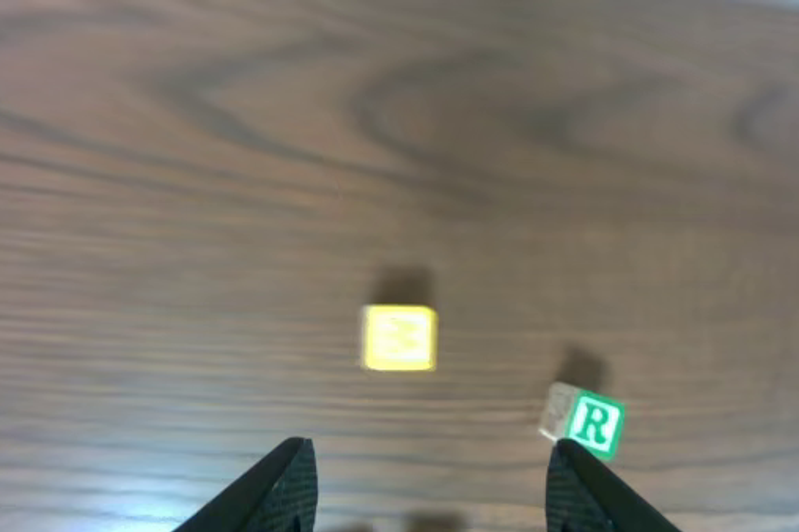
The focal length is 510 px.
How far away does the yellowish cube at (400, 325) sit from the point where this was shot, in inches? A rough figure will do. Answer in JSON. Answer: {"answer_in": 10}
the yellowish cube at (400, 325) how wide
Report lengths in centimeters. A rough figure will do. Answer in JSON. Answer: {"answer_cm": 3}
